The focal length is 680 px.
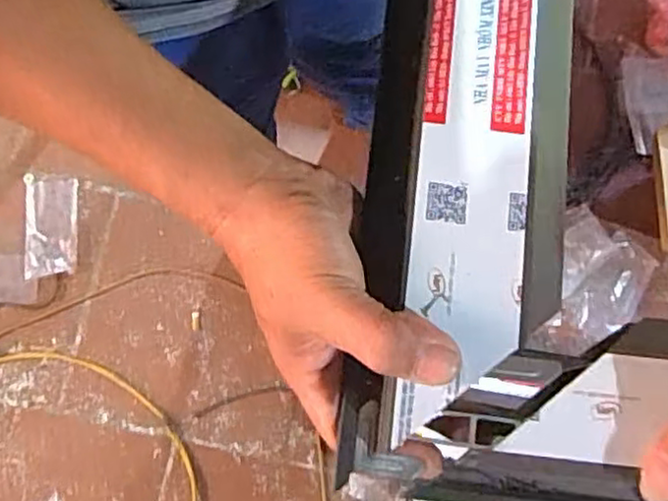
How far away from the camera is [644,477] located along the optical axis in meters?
0.271

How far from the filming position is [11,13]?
295 millimetres

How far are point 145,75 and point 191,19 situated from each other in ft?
0.506

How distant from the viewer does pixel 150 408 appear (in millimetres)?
1139

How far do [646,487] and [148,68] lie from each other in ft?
0.911

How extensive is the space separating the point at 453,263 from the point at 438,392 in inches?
2.24

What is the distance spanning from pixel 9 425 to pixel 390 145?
1022mm

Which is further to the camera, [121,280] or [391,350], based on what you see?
[121,280]

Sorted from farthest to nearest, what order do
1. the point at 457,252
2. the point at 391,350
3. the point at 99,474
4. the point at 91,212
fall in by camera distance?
the point at 91,212 > the point at 99,474 > the point at 457,252 > the point at 391,350

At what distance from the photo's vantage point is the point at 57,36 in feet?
0.983

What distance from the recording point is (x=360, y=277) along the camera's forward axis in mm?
295

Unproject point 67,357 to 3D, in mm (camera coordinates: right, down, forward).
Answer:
(-459, 186, 1154)

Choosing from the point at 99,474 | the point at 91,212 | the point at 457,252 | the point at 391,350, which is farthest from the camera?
the point at 91,212

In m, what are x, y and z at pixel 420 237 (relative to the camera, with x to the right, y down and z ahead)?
(0.038, -0.005, 0.305)

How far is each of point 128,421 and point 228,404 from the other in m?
0.170

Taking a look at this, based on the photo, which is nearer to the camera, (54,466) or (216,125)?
(216,125)

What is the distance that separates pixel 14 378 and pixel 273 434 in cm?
45.4

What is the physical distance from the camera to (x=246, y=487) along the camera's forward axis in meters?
1.113

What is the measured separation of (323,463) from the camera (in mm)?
1129

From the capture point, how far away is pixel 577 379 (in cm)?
28.8

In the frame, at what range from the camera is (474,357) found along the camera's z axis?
290 millimetres

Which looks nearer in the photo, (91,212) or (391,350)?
(391,350)

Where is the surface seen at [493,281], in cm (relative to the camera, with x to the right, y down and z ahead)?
(6.9, 1.4, 29.9)
